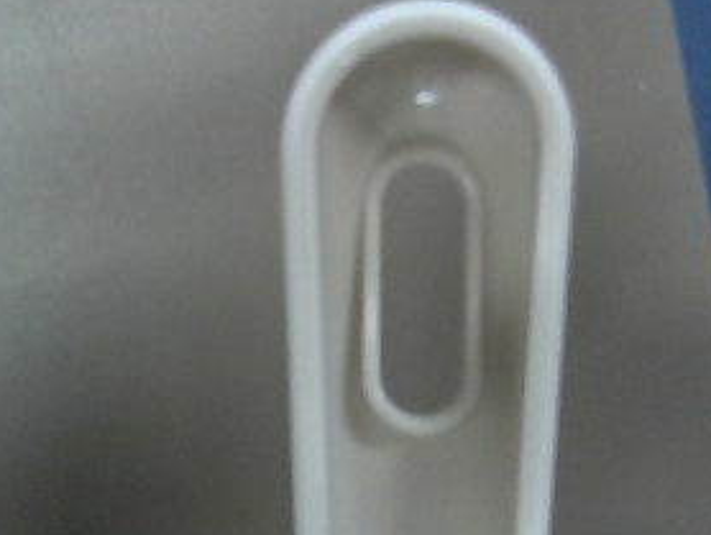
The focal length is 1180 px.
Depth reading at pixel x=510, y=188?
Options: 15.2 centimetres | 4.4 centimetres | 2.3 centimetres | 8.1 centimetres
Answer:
15.2 centimetres
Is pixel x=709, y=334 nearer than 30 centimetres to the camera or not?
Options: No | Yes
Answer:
Yes
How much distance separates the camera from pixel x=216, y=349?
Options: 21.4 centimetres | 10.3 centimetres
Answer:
21.4 centimetres
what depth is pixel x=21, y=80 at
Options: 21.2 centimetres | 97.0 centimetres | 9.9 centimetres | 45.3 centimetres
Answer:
21.2 centimetres
